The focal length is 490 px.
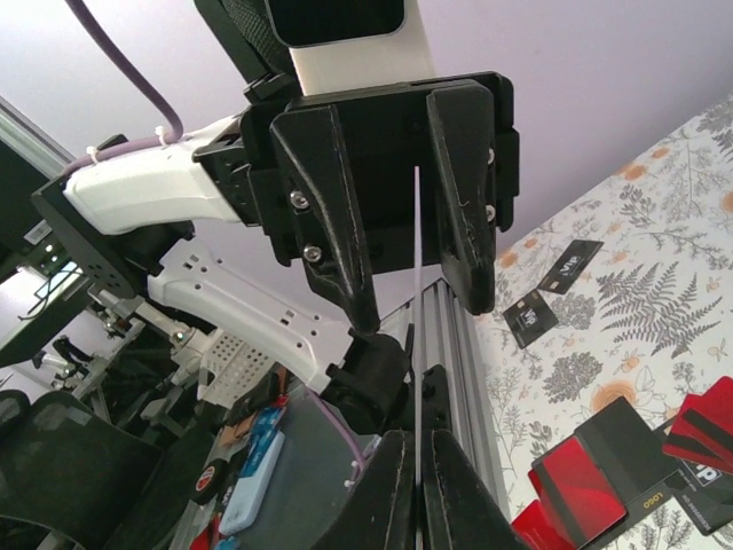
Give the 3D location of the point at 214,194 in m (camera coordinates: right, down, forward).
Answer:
(-0.099, -0.053, 0.337)

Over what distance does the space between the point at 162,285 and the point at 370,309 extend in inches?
15.63

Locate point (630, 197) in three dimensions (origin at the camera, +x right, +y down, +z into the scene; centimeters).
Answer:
(33.4, -9.8, 59.1)

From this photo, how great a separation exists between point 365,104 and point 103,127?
2.240 ft

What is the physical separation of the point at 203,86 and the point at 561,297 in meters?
0.53

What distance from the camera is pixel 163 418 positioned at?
8.041 ft

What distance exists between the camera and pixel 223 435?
3.137 ft

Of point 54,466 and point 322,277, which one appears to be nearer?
point 322,277

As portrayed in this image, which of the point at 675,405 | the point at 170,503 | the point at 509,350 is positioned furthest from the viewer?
the point at 170,503

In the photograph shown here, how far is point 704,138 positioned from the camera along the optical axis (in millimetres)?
563

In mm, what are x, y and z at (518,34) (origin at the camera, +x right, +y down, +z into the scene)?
(196, -309, 615)

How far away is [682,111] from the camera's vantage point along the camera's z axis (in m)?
0.64

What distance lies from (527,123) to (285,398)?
61.4 centimetres

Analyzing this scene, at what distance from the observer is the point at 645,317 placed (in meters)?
0.44

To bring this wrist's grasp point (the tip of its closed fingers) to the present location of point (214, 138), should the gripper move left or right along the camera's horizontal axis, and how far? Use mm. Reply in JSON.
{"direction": "left", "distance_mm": 107}

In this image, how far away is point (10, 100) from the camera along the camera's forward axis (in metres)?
0.72

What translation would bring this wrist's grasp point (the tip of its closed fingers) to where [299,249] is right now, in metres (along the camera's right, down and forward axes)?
(-0.038, -0.045, 0.106)

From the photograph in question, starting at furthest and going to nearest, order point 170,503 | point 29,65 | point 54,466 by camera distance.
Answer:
point 54,466, point 170,503, point 29,65

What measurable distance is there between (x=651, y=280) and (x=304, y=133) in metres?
0.45

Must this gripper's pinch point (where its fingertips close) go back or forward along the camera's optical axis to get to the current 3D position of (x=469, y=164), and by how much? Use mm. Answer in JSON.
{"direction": "forward", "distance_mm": 44}

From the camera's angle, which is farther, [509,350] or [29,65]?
[29,65]

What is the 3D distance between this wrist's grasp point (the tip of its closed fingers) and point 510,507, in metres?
0.38

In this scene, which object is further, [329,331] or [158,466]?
[158,466]

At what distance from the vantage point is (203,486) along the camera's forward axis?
84.4 cm

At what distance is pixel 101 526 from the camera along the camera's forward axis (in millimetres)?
2033

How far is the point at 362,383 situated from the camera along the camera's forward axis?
0.47 metres

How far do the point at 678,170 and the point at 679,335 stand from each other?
25.8 centimetres
